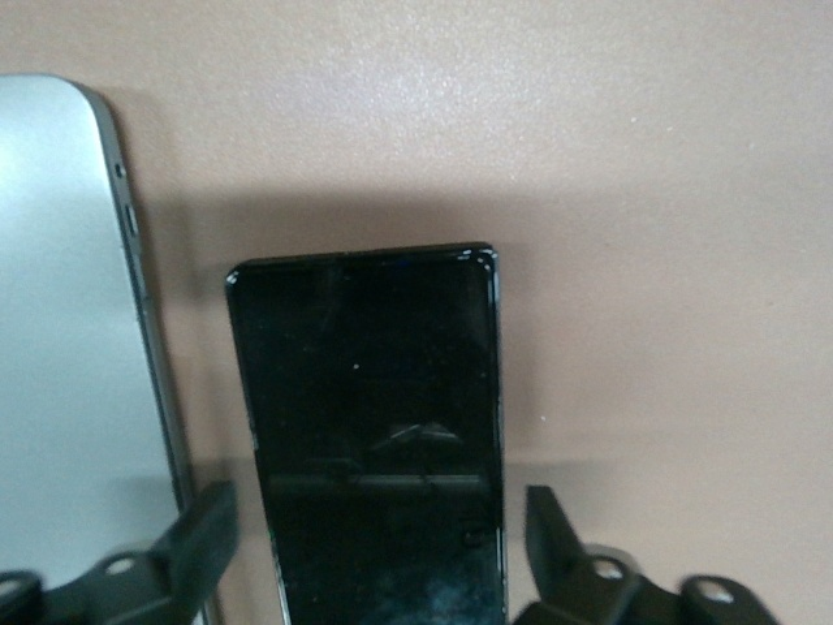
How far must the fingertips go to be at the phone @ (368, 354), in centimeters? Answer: about 5.6 centimeters
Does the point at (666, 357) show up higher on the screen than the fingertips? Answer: yes
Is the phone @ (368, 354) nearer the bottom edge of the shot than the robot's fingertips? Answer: no
